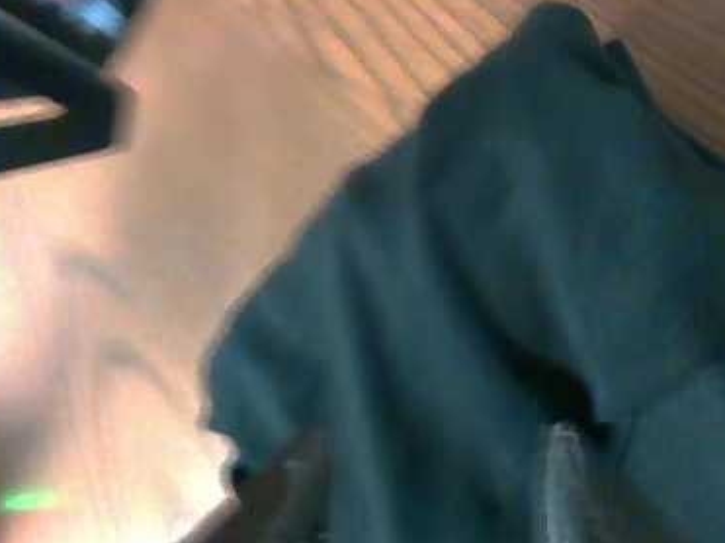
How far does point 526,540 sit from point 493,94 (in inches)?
4.79

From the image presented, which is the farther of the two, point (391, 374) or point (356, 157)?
point (356, 157)

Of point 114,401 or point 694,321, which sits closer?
point 694,321

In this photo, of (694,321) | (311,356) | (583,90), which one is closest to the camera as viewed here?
(694,321)

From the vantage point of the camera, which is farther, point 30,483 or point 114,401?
point 30,483

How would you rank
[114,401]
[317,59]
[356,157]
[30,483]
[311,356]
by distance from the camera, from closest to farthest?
[311,356]
[356,157]
[317,59]
[114,401]
[30,483]

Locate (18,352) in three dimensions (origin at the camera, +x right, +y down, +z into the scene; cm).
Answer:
(-23.9, 5.6, 47.9)

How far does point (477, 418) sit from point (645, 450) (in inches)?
1.76

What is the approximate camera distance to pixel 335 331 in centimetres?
19.4

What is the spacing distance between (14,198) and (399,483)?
0.475 m

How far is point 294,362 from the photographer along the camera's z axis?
8.40 inches

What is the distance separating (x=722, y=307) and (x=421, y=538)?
99mm

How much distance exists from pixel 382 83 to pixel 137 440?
0.238 metres

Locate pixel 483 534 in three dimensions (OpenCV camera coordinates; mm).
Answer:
(33, 70, 171)

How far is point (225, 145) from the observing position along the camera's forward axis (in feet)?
1.241

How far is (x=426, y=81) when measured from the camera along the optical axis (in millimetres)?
293

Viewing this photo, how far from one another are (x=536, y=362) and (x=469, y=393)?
0.064 feet

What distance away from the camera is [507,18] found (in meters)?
0.271

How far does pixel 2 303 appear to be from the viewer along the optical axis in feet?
1.670

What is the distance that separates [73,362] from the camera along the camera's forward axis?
43.1 cm

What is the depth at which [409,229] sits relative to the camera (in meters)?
0.178

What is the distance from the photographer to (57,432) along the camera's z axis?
426 mm

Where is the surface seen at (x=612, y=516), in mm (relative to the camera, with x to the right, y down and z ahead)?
(26, 26, 65)
